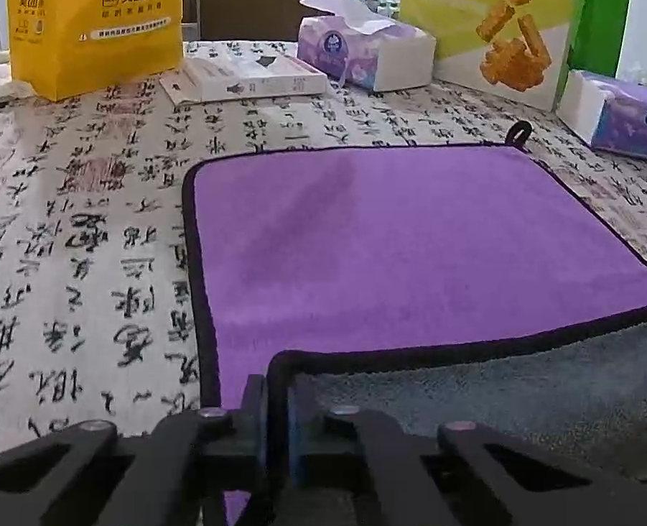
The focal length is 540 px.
[request] I want to know how far the point at (646, 252) is from the camera. [millimeters]
[reply] 341
[request] Please report how much more distance separates the camera from the point at (309, 326) than from the point at (133, 498). [millimeters]
[reply] 177
[request] Find the depth of the point at (69, 47). [millimeters]
[reply] 455
[request] Need depth of the point at (641, 221) from the camera. [millimeters]
[reply] 380
[request] Quick one: depth of the point at (584, 24)? [millimeters]
[reply] 586
